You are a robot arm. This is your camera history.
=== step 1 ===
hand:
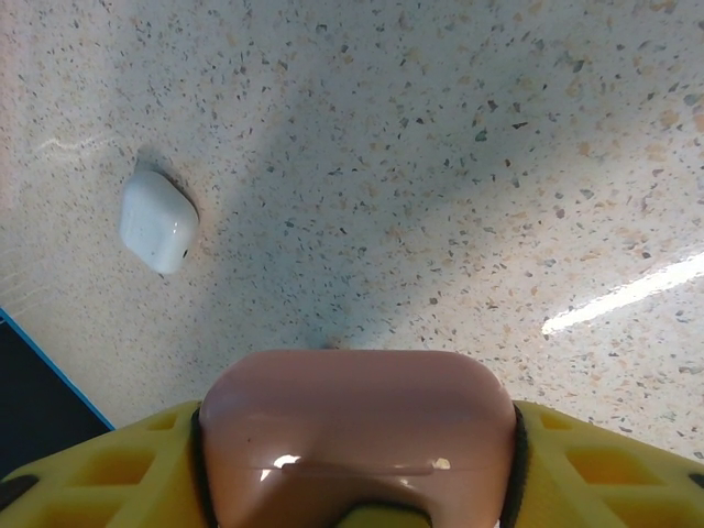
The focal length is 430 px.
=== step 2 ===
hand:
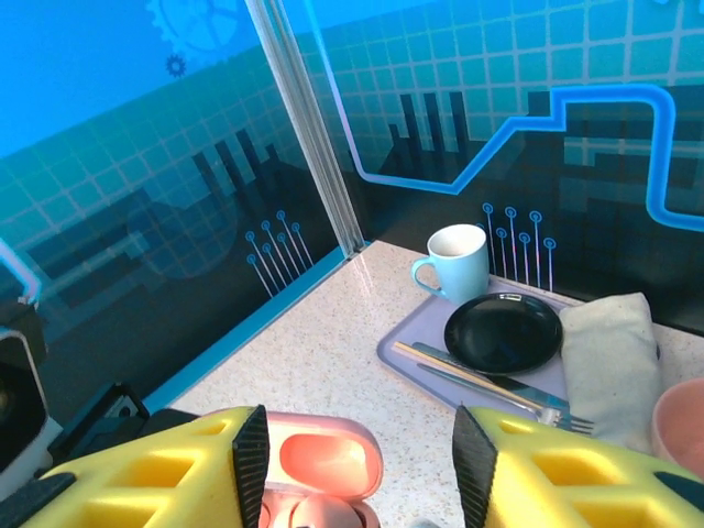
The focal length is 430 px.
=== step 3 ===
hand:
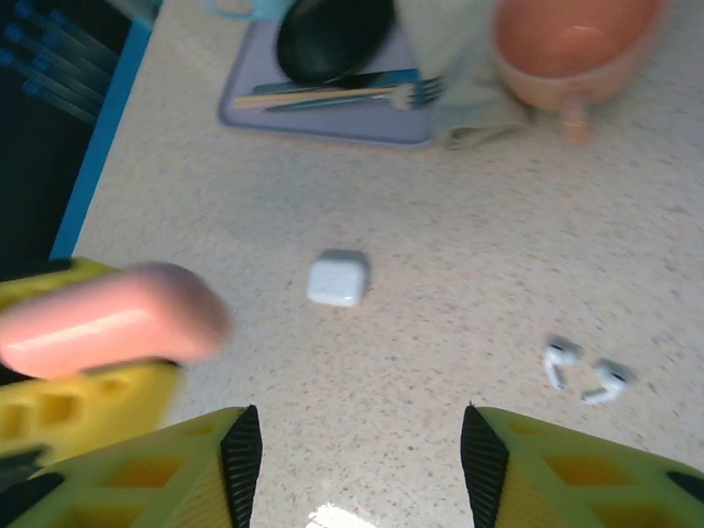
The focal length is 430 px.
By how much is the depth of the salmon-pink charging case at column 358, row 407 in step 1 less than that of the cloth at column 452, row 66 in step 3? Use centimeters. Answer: 31.9
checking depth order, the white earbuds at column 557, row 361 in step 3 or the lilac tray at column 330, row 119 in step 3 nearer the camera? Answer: white earbuds
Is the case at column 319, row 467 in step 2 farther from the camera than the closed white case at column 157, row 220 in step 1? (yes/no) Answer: no
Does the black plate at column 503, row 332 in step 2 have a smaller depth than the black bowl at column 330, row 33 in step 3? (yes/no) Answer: no
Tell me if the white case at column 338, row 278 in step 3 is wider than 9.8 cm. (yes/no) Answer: no
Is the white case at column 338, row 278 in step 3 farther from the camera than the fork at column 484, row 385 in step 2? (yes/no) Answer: no
